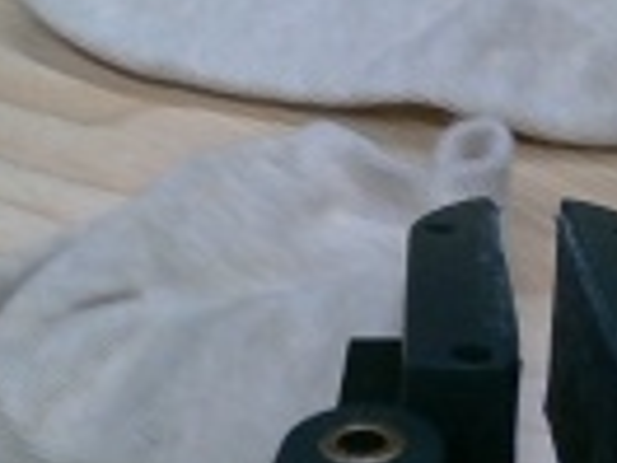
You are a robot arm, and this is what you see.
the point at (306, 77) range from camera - 0.206 meters
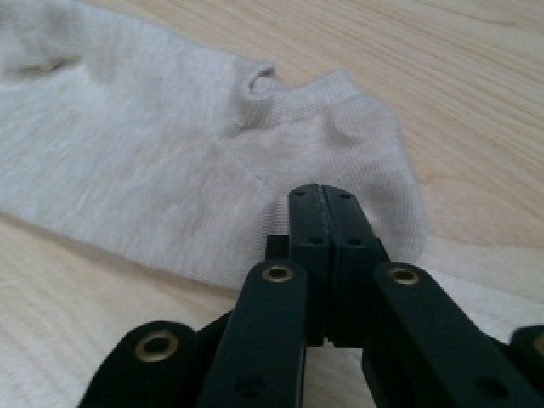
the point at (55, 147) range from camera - 0.108 meters
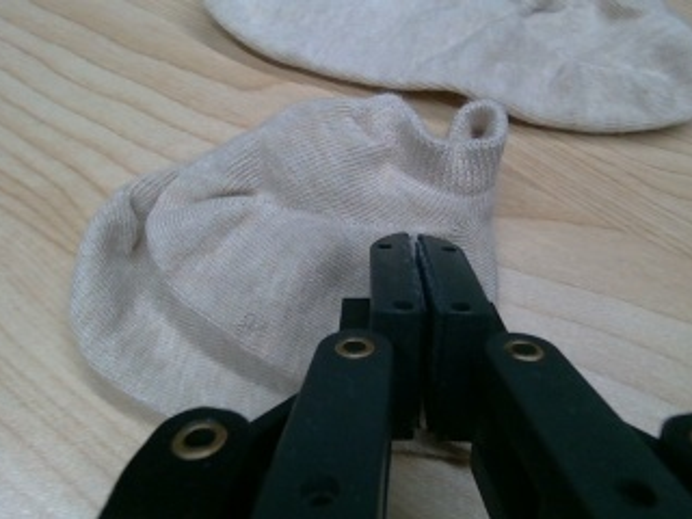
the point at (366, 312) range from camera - 0.083 meters
